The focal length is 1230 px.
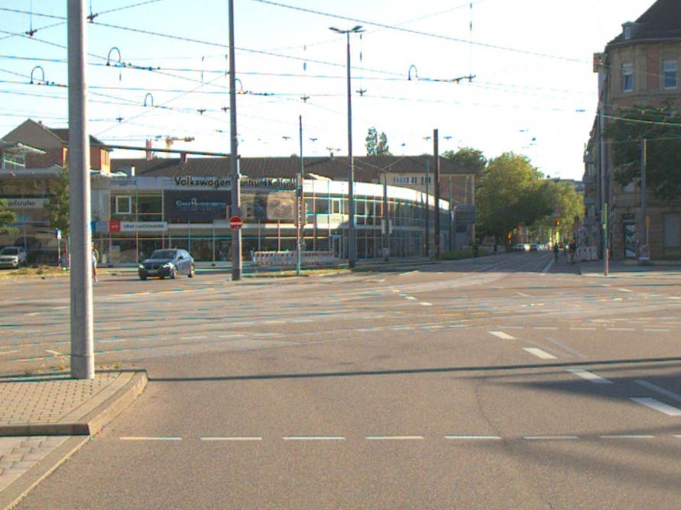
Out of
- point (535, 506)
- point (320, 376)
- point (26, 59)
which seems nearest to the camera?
point (535, 506)

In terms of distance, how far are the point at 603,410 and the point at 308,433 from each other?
3.57 metres

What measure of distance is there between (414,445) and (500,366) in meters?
6.87

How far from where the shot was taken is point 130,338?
20.8 m

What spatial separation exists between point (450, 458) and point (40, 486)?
3186 millimetres

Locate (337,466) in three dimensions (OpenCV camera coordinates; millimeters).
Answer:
(-22, 1463, 8966)

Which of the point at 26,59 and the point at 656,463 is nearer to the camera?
the point at 656,463

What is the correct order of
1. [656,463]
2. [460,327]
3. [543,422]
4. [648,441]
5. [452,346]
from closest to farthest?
[656,463], [648,441], [543,422], [452,346], [460,327]

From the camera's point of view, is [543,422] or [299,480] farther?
[543,422]

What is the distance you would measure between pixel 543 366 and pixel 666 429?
558 cm

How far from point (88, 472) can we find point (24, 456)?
782 mm

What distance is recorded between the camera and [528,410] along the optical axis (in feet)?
41.1

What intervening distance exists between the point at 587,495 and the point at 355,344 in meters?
11.7

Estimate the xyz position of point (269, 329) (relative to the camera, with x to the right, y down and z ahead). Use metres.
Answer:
(-1.34, 1.33, 23.26)

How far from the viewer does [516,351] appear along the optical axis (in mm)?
18963

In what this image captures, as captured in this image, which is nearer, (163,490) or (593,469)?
(163,490)

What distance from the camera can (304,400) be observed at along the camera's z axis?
12.9m

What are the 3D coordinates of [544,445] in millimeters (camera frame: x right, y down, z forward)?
(1669, 1491, 10161)

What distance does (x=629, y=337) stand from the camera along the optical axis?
21.4 m

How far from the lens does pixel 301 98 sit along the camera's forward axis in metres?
34.8

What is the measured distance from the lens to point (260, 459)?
9166 millimetres

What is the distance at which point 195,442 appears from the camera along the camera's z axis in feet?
32.9

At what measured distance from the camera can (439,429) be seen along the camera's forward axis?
11.0m
